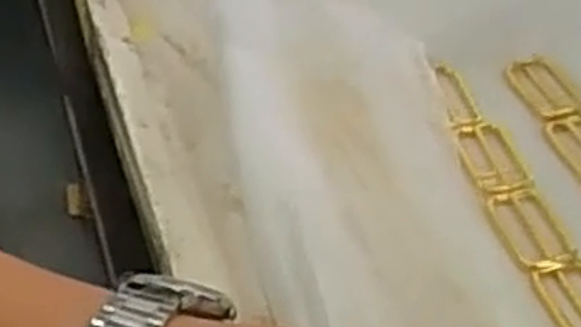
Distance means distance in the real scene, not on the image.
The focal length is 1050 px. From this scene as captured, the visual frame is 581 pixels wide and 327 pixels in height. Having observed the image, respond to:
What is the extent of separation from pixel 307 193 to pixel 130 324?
0.166 meters

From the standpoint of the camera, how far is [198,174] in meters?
0.525

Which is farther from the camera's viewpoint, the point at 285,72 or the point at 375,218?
the point at 285,72

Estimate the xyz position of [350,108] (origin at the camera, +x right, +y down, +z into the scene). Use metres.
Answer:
(0.030, -0.028, 0.531)

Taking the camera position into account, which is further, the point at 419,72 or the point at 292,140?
the point at 419,72

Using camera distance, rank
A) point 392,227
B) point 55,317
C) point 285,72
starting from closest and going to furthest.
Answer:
1. point 55,317
2. point 392,227
3. point 285,72

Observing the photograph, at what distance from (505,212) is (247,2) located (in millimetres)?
172

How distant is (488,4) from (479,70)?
59 millimetres

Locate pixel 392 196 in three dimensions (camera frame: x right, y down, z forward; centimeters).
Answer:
(4.8, 1.6, 49.5)

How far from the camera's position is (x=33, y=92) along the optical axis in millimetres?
2337

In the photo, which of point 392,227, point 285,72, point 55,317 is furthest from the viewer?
point 285,72

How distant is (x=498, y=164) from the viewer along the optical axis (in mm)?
534

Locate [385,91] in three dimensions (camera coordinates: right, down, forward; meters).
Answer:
(0.050, -0.038, 0.549)

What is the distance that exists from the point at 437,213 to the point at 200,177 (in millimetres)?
117

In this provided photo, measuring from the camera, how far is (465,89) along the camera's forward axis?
1.890ft

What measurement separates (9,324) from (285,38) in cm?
24.7

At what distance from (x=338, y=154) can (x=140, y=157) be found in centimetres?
10.3

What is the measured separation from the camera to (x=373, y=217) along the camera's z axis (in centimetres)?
47.9

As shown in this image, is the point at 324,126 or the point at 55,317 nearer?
the point at 55,317

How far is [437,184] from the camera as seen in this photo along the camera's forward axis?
0.513 m

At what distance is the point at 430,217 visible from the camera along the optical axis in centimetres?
49.3

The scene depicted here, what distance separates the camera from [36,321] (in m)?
0.346

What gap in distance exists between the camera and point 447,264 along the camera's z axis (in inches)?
18.46
